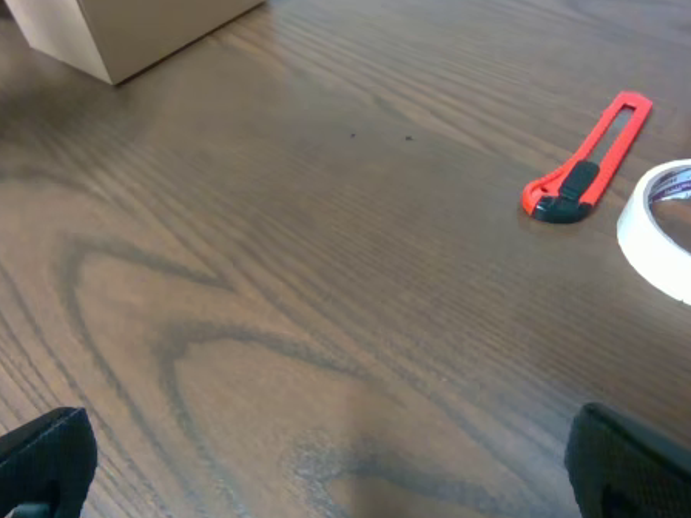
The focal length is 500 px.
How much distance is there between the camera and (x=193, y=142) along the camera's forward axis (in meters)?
0.353

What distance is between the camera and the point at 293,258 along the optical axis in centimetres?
28.1

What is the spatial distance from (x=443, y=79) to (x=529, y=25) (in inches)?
4.63

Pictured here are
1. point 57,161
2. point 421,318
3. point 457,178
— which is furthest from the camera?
point 57,161

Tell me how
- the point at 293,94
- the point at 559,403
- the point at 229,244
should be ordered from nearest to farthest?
the point at 559,403
the point at 229,244
the point at 293,94

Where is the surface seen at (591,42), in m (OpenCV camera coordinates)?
(0.204, -0.180, 0.421)

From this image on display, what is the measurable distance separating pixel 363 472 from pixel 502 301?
0.366ft

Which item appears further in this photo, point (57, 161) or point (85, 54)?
point (85, 54)

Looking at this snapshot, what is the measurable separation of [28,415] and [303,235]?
0.165 meters

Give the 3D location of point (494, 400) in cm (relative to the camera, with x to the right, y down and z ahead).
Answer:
(6.6, 6.3, 22.5)

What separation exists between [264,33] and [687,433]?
1.407 ft

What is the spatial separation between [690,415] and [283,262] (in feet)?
0.669

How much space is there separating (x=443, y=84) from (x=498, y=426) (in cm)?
26.9

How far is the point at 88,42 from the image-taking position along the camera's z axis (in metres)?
0.377

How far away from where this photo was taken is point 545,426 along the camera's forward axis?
21.7 centimetres

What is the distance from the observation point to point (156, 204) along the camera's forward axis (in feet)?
1.030

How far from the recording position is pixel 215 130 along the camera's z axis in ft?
1.185

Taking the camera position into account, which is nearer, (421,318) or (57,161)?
(421,318)

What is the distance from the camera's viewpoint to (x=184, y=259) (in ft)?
0.931

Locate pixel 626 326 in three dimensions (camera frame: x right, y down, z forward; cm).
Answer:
(13.7, 3.3, 24.7)

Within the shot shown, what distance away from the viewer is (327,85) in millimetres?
393

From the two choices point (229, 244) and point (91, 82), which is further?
point (91, 82)

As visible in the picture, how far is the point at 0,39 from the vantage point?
0.470 meters
